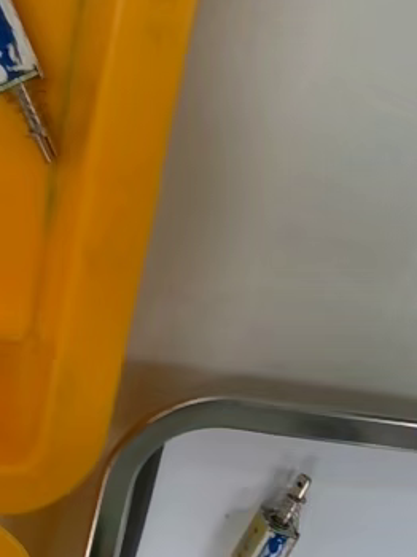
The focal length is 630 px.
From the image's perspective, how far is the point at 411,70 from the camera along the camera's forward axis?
8.34 inches

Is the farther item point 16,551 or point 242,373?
point 242,373

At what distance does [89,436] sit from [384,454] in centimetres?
15.1

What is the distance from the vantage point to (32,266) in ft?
0.665

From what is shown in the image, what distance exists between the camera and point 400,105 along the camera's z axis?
0.705 ft

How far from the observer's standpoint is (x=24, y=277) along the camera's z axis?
203 millimetres

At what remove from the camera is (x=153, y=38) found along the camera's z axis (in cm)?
12.7

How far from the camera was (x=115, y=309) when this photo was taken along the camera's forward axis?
14.4cm

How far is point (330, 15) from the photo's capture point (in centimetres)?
20.0

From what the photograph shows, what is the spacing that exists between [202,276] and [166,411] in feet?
0.162

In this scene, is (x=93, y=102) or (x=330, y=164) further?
(x=330, y=164)

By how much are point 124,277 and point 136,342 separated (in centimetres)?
8.4

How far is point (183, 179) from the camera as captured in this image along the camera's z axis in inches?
8.15

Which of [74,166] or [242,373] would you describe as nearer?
[74,166]

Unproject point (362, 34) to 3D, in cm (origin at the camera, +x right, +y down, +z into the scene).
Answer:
(4.6, -7.3, 20.4)

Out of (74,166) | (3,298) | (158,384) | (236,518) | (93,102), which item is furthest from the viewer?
(236,518)

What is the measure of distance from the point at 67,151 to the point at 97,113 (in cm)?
6.2

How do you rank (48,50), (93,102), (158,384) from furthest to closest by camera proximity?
1. (158,384)
2. (48,50)
3. (93,102)

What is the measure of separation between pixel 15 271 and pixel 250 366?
0.305 feet

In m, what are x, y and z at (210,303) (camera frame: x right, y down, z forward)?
(0.001, 0.009, 0.224)

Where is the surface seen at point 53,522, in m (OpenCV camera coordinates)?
(-0.062, 0.099, 0.240)

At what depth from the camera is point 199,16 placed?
0.193 m
